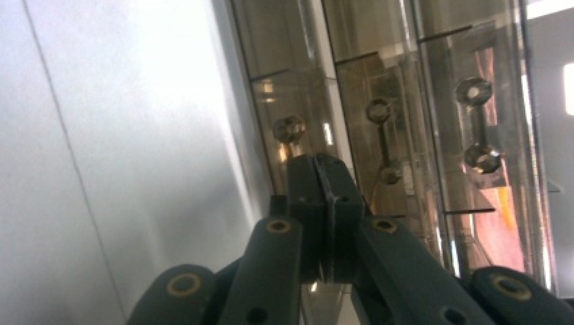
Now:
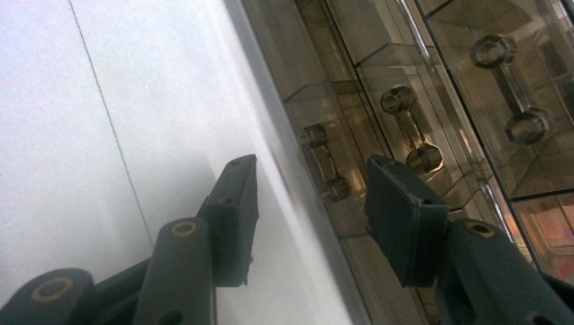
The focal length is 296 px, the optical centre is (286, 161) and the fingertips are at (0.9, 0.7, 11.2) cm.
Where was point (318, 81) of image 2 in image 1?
[300, 70]
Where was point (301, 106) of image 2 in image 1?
[273, 90]
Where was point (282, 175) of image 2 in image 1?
[242, 165]
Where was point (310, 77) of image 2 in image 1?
[291, 64]
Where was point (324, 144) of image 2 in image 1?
[295, 140]
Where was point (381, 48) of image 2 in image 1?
[371, 53]
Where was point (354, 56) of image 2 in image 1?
[339, 52]
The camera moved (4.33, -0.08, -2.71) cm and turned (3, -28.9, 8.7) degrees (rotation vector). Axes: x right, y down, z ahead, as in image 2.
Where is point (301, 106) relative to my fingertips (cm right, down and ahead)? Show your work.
Same point in image 1: (273, 90)
Lens distortion: small
Without the rotation = (273, 90) rotated by (-3, 28.9, -8.7) degrees = (420, 91)
Parallax in x = 420 - 301 = 119 px
Pixels from centre = 420 - 286 = 134 px
Depth = (focal length * move right - pixels from centre * move ahead) / parallax = (296 * 4.33 - 134 * (-2.71)) / 119 = (1281.68 - (-363.14)) / 119 = 1644.82 / 119 = 13.8 cm
Right of the camera = (x - centre x) * depth / focal length = (301 - 286) * 13.8 / 296 = 0.7 cm
Down from the camera = (y - centre y) * depth / focal length = (106 - 161) * 13.8 / 296 = -2.6 cm
From the fingertips = (right, down, depth) - fingertips = (0.7, -2.6, 13.8) - (0.9, 0.7, 11.2) = (-0.2, -3.3, 2.6) cm
If I closed now, would that point be between the fingertips? no
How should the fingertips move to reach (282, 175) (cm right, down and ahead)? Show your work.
Same point in image 1: (242, 165)
Lens distortion: small
Without the rotation = (242, 165) rotated by (-3, 28.9, -8.7) degrees = (398, 176)
Parallax in x = 398 - 282 = 116 px
Pixels from centre = 398 - 286 = 112 px
Depth = (focal length * move right - pixels from centre * move ahead) / parallax = (296 * 4.33 - 112 * (-2.71)) / 116 = (1281.68 - (-303.52)) / 116 = 1585.2 / 116 = 13.7 cm
Right of the camera = (x - centre x) * depth / focal length = (282 - 286) * 13.7 / 296 = -0.2 cm
Down from the camera = (y - centre y) * depth / focal length = (175 - 161) * 13.7 / 296 = 0.6 cm
From the fingertips = (right, down, depth) - fingertips = (-0.2, 0.6, 13.7) - (0.9, 0.7, 11.2) = (-1.1, -0.1, 2.5) cm
If I closed now, would that point be between the fingertips? no
